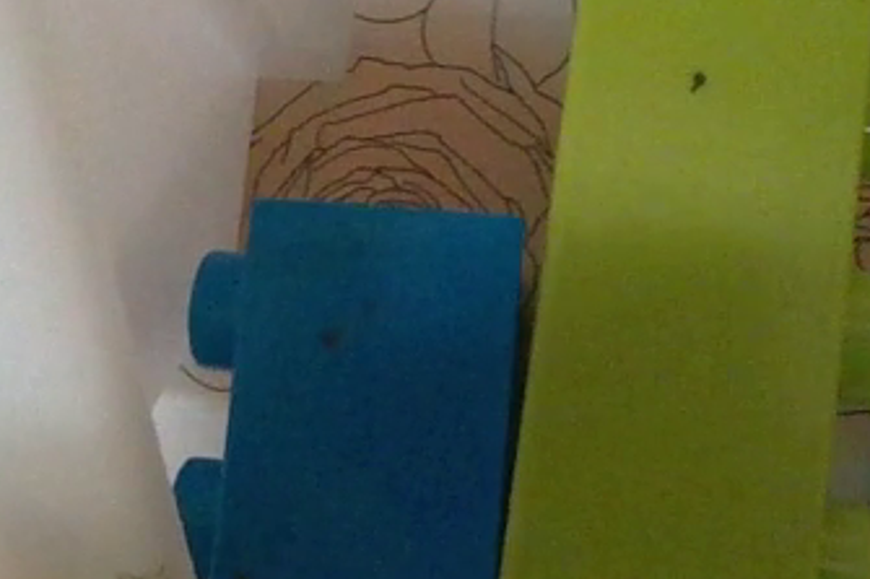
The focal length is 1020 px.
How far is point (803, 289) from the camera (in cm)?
6.4
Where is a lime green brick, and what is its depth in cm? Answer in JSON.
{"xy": [707, 312], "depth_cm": 6.5}
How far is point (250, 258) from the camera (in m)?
0.073
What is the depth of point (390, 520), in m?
0.069
